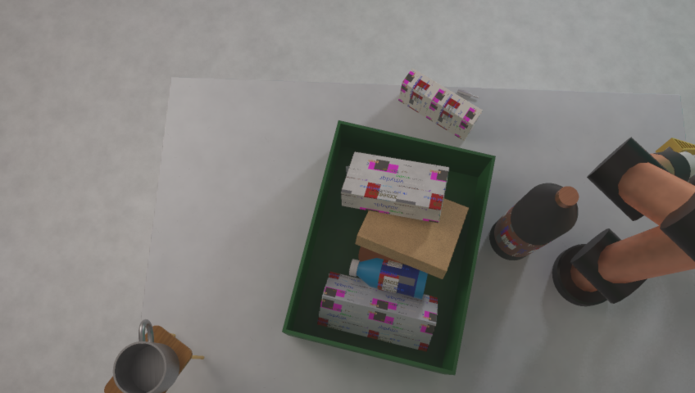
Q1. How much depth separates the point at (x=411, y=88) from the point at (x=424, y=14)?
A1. 0.893 m

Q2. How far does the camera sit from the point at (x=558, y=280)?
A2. 1.132 m

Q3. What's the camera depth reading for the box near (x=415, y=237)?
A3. 1.054 m

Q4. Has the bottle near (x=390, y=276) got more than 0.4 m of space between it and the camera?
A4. yep

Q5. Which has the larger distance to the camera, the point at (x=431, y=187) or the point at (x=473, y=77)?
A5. the point at (x=473, y=77)

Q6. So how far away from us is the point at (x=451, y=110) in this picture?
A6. 1.164 m

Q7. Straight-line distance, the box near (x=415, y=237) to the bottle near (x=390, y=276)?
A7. 0.080 m

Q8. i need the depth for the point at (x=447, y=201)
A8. 1.105 m

